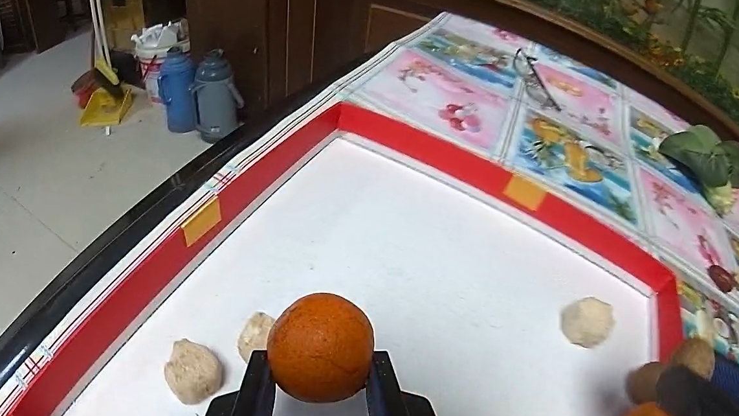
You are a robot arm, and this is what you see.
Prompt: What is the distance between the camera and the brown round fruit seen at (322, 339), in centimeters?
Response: Roughly 10.1 cm from the viewpoint.

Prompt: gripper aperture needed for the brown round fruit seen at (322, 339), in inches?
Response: Roughly 1.2 in.

